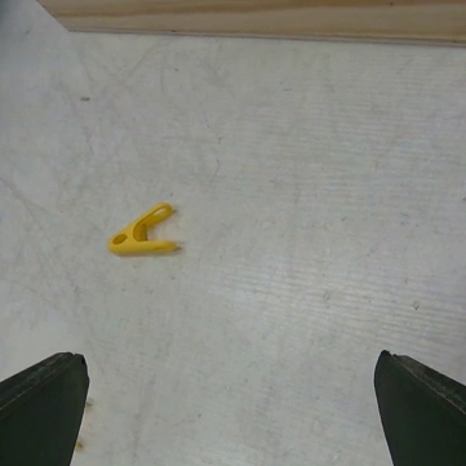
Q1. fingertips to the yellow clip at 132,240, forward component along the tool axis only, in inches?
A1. Around 7.3 inches

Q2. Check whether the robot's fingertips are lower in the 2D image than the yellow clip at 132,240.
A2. Yes

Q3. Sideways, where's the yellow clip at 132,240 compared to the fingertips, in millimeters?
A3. Left by 68 millimeters

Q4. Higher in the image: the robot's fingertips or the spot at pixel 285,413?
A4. The robot's fingertips

